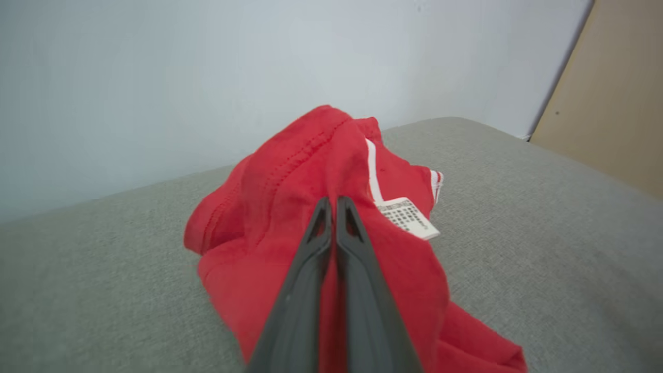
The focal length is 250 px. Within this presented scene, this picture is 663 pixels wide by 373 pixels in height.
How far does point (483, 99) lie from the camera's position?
827mm

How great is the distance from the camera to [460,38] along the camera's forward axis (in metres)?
0.644

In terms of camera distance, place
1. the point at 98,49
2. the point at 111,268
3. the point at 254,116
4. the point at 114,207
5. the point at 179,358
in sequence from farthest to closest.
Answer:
the point at 254,116 > the point at 98,49 > the point at 114,207 > the point at 111,268 > the point at 179,358

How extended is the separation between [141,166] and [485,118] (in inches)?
39.89

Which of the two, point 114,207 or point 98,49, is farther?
point 98,49

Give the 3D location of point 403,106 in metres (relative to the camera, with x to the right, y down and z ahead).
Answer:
(0.193, -0.189, 0.659)

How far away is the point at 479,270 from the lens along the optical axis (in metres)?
0.213

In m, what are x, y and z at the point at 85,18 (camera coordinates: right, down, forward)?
(-0.304, -0.200, 0.292)

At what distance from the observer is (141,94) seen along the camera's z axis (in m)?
0.361

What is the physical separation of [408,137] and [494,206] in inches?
8.21

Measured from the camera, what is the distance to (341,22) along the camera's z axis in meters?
0.468

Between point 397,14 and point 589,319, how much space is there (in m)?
0.571

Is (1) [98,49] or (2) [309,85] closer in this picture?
(1) [98,49]

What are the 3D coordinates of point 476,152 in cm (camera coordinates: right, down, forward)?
(25.1, -4.6, 42.8)

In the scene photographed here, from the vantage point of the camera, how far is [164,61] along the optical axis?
1.174 feet

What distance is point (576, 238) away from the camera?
26.3 cm

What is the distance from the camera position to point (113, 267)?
18.2cm

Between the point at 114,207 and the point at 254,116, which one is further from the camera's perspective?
the point at 254,116

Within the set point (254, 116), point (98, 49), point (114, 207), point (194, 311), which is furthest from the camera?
point (254, 116)

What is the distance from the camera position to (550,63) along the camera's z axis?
949 millimetres

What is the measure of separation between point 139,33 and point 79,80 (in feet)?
0.326

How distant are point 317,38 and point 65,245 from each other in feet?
1.491

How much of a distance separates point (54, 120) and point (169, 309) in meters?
0.352
